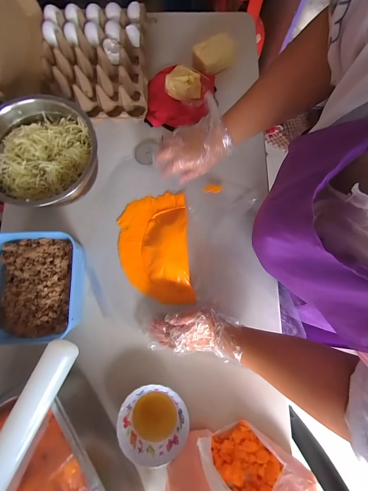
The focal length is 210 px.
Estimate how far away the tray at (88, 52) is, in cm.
48.9
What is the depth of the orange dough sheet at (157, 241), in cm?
44.5
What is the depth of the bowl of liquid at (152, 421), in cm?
38.1
